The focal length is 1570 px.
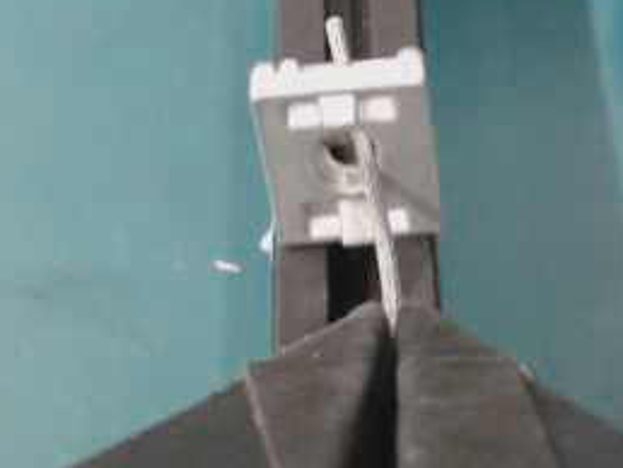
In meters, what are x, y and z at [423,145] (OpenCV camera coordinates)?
(0.013, -0.010, 0.176)

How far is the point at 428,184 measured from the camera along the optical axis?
184mm

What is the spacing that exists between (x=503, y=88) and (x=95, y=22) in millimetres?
71

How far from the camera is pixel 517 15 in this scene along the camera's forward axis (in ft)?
0.85

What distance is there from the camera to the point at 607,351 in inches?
8.60

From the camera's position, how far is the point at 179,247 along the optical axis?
239 mm

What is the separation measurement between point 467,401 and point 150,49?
16.1cm

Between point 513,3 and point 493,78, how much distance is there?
0.056 ft

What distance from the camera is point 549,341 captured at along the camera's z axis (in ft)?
0.72

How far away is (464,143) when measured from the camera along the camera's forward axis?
0.24m

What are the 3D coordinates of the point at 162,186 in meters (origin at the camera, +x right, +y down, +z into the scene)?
(-0.023, -0.007, 0.247)

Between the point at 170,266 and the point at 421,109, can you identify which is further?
the point at 170,266

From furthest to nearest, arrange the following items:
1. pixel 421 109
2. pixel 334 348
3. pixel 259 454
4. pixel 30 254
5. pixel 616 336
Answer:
pixel 30 254 → pixel 616 336 → pixel 421 109 → pixel 334 348 → pixel 259 454

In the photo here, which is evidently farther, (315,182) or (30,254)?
(30,254)

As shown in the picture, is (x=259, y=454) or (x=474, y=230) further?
(x=474, y=230)

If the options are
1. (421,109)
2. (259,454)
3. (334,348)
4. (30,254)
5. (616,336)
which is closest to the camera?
(259,454)

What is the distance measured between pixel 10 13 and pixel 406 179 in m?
0.12

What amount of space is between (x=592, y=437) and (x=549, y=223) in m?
0.13

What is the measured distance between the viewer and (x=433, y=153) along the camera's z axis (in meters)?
0.18

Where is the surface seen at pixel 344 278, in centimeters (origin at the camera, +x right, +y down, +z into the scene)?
(0.4, 0.5, 19.1)

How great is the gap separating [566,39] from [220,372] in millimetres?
81

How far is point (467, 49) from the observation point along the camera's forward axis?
25.7cm

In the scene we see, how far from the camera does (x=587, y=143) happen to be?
0.794 ft
